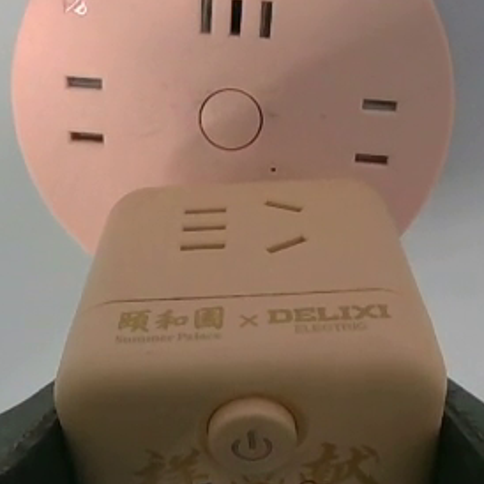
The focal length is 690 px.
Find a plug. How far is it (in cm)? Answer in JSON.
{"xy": [253, 382], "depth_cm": 9.6}
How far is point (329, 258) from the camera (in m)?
0.11
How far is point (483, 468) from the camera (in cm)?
8.7
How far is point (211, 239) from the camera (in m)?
0.12
